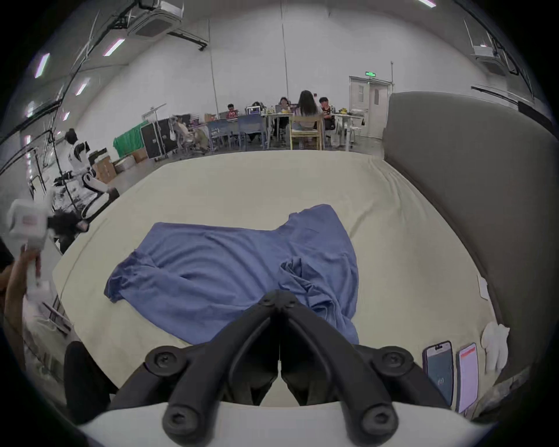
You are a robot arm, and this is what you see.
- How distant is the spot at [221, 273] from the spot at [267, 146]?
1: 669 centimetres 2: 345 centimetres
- 2
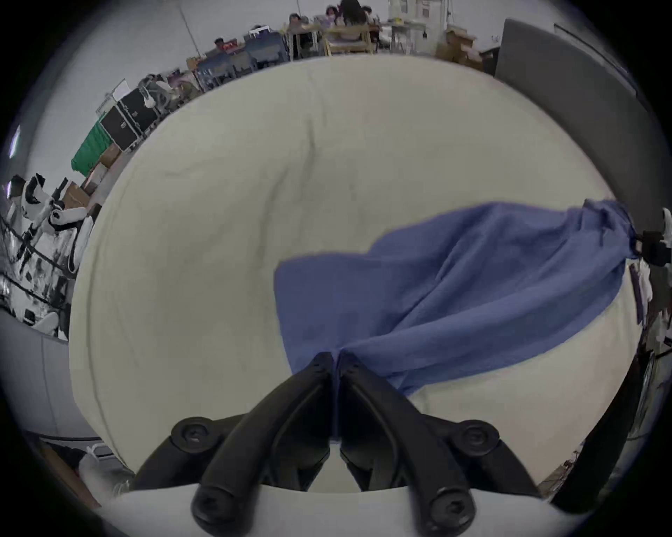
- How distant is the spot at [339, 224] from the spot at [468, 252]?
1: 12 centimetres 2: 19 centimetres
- 1
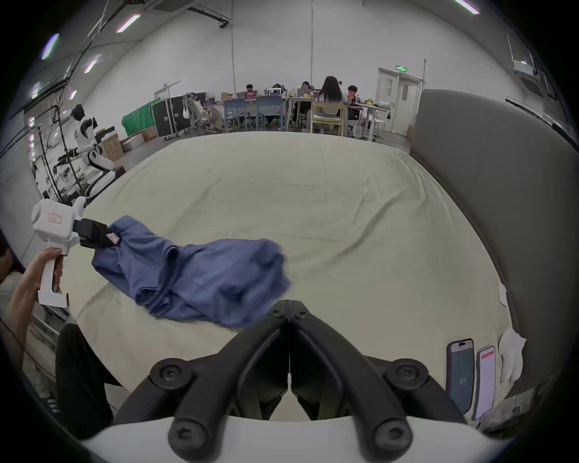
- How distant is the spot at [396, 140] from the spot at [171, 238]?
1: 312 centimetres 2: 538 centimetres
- 2
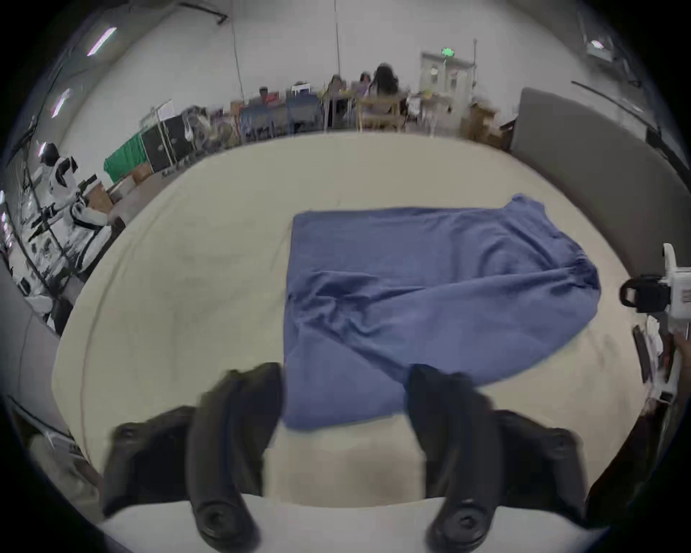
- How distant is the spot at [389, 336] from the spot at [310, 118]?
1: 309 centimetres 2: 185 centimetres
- 1
